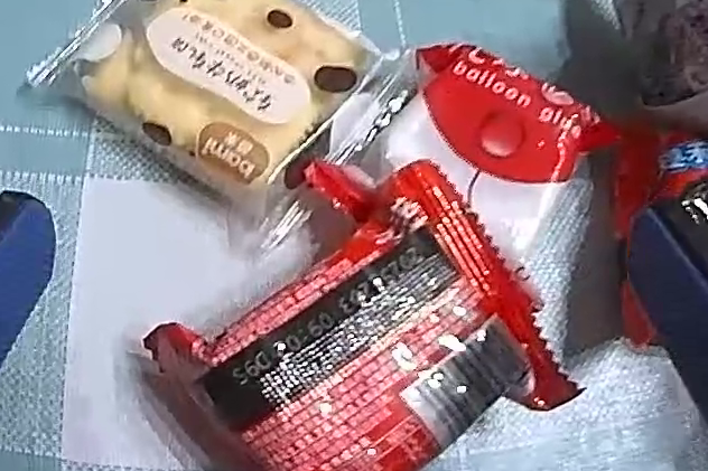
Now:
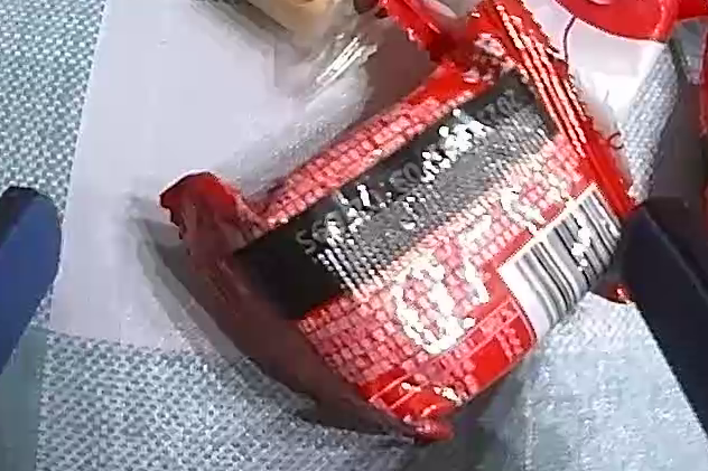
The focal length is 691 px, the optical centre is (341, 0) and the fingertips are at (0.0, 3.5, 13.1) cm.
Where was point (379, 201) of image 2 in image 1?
[306, 338]
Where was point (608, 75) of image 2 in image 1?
[512, 218]
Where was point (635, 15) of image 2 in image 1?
[535, 161]
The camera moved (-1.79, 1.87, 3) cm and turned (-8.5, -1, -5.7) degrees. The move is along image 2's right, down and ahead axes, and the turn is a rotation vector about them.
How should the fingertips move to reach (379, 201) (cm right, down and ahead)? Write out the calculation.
Match in image 1: (306, 338)
Lens distortion: too large to triangulate
Depth ≈ 11.0 cm
Right of the camera = (x - centre x) × depth / focal length = (379 - 341) × 11.0 / 691 = 0.6 cm
Down from the camera = (y - centre y) × depth / focal length = (201 - 0) × 11.0 / 691 = 3.2 cm
Offset = (right, down, depth) - fingertips = (0.6, 3.2, 11.0) - (0.0, 3.5, 13.1) = (0.6, -0.3, -2.1) cm
Is that point where the fingertips would close? yes
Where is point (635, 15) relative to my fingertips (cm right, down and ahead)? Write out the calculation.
Match in image 1: (535, 161)
Lens distortion: too large to triangulate
Depth ≈ 15.8 cm
Right of the camera ≈ 7.2 cm
Down from the camera ≈ 0.4 cm
Offset = (right, down, depth) - fingertips = (7.2, 0.4, 15.8) - (0.0, 3.5, 13.1) = (7.2, -3.1, 2.7) cm
Is that point where the fingertips would close? no
